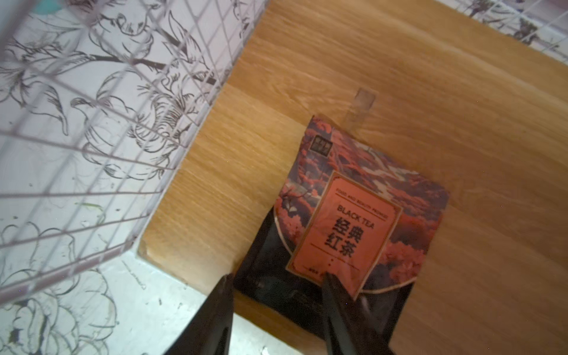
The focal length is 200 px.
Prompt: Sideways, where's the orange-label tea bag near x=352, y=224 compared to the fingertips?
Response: right by 35 millimetres

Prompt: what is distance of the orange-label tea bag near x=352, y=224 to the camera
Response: 97 millimetres

